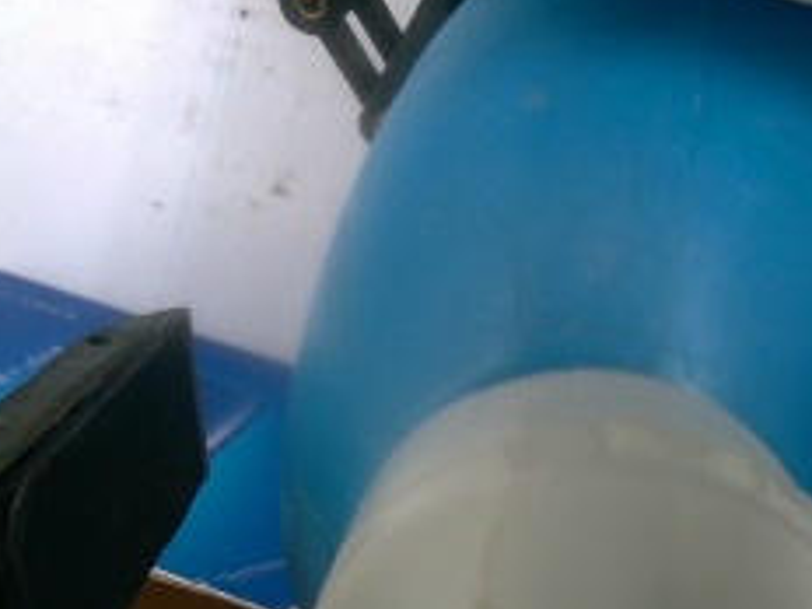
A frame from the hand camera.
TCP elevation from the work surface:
22.9 centimetres
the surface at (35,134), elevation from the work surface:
0.0 centimetres
